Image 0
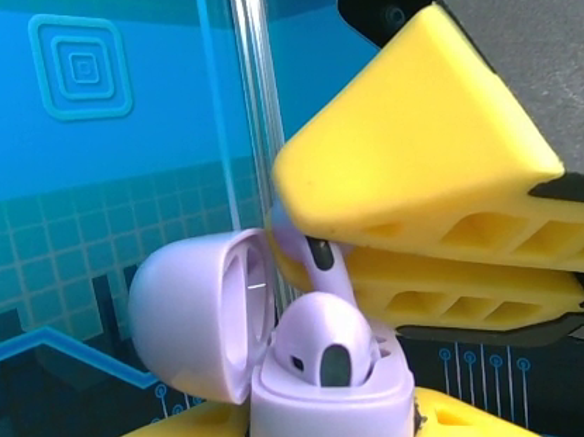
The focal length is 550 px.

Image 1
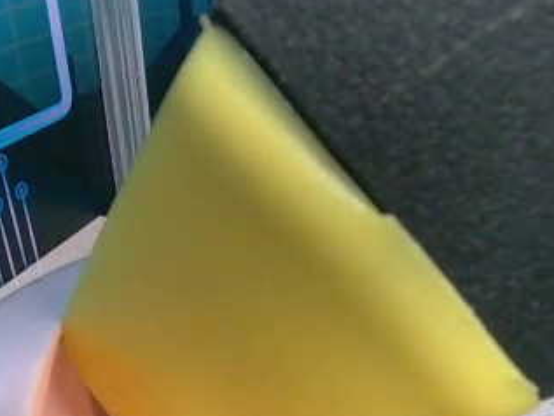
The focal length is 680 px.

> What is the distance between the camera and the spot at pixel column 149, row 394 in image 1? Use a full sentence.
Looking through the camera, the spot at pixel column 149, row 394 in image 1 is about 6.1 centimeters away.
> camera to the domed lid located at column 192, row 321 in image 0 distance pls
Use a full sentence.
In camera coordinates, the domed lid located at column 192, row 321 in image 0 has a depth of 6.5 centimeters.
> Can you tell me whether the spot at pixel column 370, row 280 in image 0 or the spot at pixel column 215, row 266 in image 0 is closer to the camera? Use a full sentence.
Measured from the camera, the closer of the spot at pixel column 370, row 280 in image 0 and the spot at pixel column 215, row 266 in image 0 is the spot at pixel column 215, row 266 in image 0.
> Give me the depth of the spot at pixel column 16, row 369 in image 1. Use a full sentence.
Judging by eye, the spot at pixel column 16, row 369 in image 1 is 5.8 centimeters from the camera.
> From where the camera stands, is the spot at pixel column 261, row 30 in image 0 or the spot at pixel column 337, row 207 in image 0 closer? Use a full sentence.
Comparing the spot at pixel column 261, row 30 in image 0 with the spot at pixel column 337, row 207 in image 0, the nearer to the camera is the spot at pixel column 337, row 207 in image 0.
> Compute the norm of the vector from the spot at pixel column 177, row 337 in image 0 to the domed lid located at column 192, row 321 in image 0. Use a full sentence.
As the crow flies, the spot at pixel column 177, row 337 in image 0 to the domed lid located at column 192, row 321 in image 0 is 0.3 centimeters.
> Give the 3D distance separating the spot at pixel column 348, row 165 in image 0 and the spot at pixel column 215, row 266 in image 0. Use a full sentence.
The distance from the spot at pixel column 348, row 165 in image 0 to the spot at pixel column 215, row 266 in image 0 is 2.5 centimeters.
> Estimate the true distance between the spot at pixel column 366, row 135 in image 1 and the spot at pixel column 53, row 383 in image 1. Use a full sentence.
distance from the spot at pixel column 366, row 135 in image 1 to the spot at pixel column 53, row 383 in image 1 is roughly 3.7 centimeters
